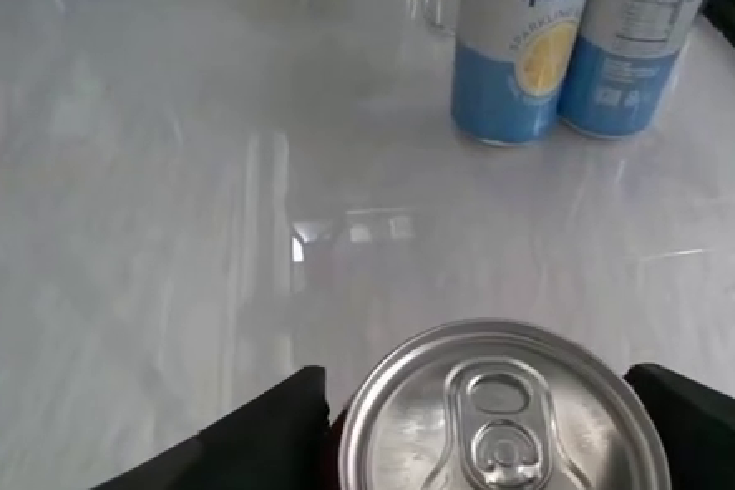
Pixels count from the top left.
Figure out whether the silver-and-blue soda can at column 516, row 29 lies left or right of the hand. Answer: right
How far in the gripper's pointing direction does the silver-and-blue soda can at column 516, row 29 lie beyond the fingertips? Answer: 189 millimetres
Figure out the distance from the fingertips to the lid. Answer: 25 millimetres
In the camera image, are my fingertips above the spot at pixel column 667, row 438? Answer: yes
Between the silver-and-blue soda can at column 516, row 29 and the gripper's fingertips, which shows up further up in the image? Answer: the silver-and-blue soda can at column 516, row 29
